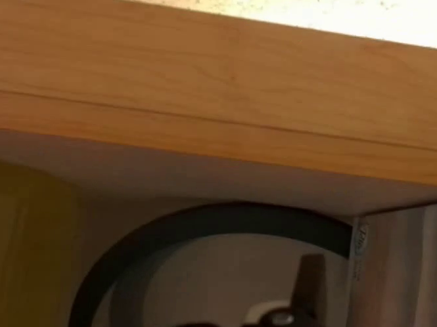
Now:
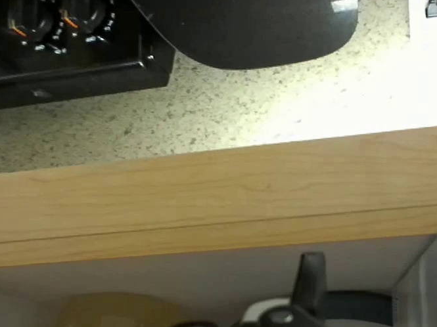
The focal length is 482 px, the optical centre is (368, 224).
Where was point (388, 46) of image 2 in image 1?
out of view
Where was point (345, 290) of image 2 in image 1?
[288, 207]
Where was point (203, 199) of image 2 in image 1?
[137, 73]
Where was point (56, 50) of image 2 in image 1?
out of view
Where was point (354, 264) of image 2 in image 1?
[317, 190]
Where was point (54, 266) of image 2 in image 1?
out of view
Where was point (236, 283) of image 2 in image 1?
[160, 180]
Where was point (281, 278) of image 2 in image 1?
[221, 186]
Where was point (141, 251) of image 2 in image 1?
[40, 127]
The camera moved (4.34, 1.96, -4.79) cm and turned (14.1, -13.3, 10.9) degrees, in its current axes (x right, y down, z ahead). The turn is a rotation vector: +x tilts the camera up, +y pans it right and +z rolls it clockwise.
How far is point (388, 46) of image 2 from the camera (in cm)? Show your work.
Same point in image 1: out of view, so can't triangulate
Depth ≈ 67.6 cm
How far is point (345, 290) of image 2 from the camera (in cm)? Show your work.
Same point in image 1: (288, 207)
Lens distortion: small
With the camera's turn undone = (288, 207) rotated by (-14.1, 13.3, -10.9) degrees = (410, 332)
Disparity in x = 410 - 345 = 65 px
Pixels from centre = 410 - 368 = 42 px
Depth = (focal length × move right - pixels from centre × move ahead) / disparity = (482 × 4.34 - 42 × (-4.79)) / 65 = (2091.88 - (-201.18)) / 65 = 2293.06 / 65 = 35.3 cm
